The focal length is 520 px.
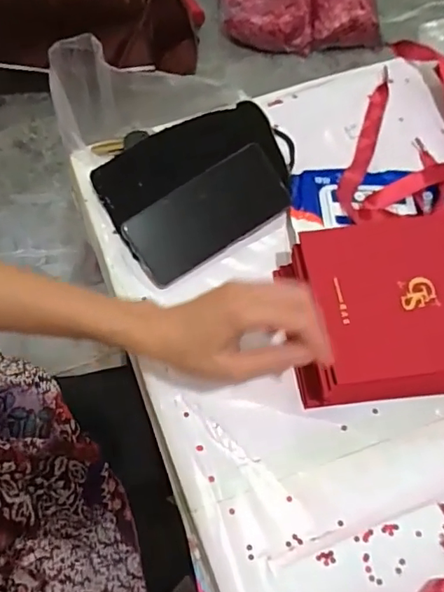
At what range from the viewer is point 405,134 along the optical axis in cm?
64.6

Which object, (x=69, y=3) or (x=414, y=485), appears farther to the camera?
(x=69, y=3)

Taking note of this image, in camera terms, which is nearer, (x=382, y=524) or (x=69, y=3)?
(x=382, y=524)

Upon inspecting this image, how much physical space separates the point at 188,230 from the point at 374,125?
0.852 feet

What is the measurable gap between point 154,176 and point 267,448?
0.289 m

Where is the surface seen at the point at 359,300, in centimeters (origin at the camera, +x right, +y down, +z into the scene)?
(11.2, 0.5, 48.5)

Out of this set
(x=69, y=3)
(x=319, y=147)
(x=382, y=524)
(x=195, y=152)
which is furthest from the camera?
(x=69, y=3)

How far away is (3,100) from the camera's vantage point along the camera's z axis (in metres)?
1.565

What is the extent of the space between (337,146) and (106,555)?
1.691ft

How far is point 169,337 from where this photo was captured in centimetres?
38.6

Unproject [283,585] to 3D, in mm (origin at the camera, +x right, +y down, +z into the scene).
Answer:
(47, 244, 452)

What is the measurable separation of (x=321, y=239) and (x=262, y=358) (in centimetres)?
15.4

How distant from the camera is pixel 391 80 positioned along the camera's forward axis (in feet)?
2.164

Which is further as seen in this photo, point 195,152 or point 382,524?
point 195,152

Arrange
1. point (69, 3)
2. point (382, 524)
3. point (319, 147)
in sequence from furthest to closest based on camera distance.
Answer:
point (69, 3)
point (319, 147)
point (382, 524)

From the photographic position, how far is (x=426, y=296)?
492 mm

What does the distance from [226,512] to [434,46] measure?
1.864 feet

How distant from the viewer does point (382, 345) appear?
0.473 meters

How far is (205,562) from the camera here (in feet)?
1.542

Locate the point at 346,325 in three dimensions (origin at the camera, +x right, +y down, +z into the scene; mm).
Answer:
(100, 26, 477)

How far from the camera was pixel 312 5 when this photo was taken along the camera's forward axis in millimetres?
1624

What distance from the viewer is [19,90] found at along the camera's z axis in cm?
154.8

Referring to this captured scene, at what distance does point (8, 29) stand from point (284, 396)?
4.259 ft
